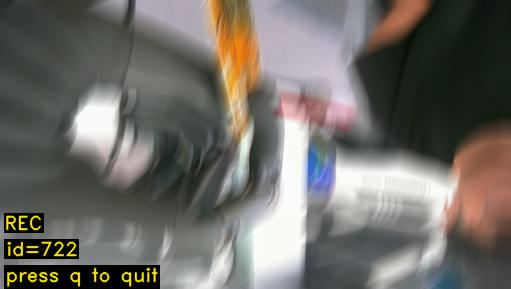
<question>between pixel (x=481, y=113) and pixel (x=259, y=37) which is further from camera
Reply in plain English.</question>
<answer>Pixel (x=259, y=37) is more distant.</answer>
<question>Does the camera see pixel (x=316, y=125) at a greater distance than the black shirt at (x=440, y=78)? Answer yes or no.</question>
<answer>Yes.</answer>
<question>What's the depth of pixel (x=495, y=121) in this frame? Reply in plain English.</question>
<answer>Around 52.4 cm.</answer>
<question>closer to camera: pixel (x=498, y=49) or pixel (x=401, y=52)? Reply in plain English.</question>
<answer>The nearer one is pixel (x=498, y=49).</answer>
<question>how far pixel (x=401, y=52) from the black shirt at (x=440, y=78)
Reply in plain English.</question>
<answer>11.7 cm</answer>
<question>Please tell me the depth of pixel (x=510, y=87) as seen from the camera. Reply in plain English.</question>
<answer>Estimated at 52.1 cm.</answer>
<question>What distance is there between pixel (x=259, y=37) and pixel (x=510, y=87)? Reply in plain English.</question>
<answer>195.7 cm</answer>
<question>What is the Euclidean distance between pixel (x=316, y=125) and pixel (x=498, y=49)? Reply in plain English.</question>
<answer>Looks like 351.5 cm.</answer>
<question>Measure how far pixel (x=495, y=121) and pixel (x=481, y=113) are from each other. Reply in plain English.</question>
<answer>Roughly 2.7 cm in a straight line.</answer>
